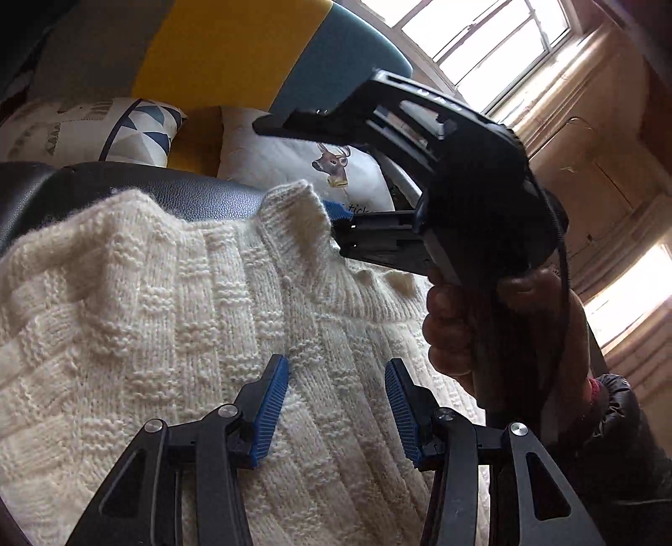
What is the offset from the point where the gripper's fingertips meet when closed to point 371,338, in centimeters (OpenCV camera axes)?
(2.4, -0.5, 3.5)

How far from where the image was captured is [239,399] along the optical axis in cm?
8.2

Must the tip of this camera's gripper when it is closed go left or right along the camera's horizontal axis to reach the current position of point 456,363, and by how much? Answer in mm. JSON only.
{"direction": "right", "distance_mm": 60}

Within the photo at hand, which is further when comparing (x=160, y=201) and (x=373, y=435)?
(x=160, y=201)

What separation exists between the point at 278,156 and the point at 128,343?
1.636ft

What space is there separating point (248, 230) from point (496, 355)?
0.149m

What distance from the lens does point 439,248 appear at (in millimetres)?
109

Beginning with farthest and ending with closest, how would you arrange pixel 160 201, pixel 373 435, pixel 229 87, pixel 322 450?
pixel 229 87
pixel 160 201
pixel 373 435
pixel 322 450

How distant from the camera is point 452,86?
916 mm

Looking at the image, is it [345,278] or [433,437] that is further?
[345,278]

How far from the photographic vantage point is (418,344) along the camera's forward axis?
19.5cm

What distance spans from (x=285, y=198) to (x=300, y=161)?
40.1 centimetres

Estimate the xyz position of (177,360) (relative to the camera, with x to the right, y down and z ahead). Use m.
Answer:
(-0.062, 0.026, 0.085)

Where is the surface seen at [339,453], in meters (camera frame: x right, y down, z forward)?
(0.002, 0.074, 0.103)

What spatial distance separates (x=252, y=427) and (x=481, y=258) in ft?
0.378

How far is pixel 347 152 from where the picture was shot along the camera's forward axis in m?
0.618

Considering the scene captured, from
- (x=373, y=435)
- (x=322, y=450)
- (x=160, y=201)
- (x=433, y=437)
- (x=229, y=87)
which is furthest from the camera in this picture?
(x=229, y=87)

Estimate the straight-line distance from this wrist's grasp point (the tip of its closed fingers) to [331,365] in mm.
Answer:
4

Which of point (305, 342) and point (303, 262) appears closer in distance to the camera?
point (305, 342)

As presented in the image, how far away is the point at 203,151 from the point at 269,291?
57.1cm

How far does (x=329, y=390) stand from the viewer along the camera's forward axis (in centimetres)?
12.2

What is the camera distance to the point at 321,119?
103mm

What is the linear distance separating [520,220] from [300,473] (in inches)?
5.67

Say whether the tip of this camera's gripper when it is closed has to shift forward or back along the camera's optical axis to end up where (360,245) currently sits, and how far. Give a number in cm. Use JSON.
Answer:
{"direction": "forward", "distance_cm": 5.9}

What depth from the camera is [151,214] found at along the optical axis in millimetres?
96

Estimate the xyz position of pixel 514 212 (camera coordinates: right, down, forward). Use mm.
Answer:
(78, -36, 89)

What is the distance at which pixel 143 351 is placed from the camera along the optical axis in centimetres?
7.6
